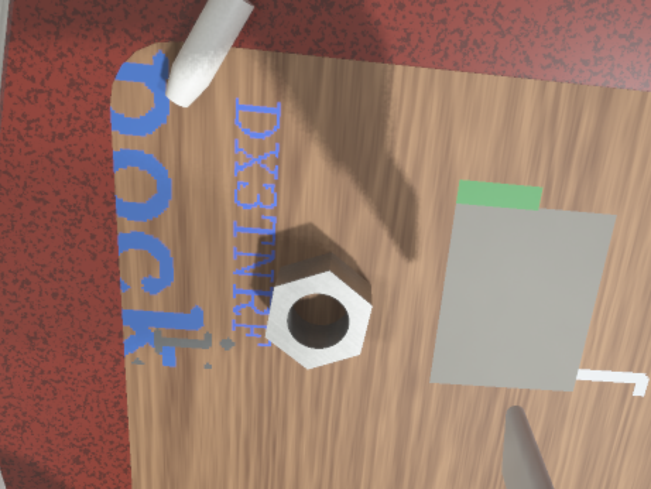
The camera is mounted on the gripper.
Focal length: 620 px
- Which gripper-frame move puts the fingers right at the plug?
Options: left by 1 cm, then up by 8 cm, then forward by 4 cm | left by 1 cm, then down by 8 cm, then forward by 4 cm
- left by 1 cm, then up by 8 cm, then forward by 4 cm
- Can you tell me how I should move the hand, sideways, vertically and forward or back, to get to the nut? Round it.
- right by 1 cm, then up by 0 cm, then forward by 4 cm
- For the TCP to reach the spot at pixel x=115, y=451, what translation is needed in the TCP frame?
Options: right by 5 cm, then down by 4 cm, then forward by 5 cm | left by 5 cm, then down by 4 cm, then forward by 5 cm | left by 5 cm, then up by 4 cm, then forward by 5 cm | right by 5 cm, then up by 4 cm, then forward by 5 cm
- left by 5 cm, then down by 4 cm, then forward by 5 cm
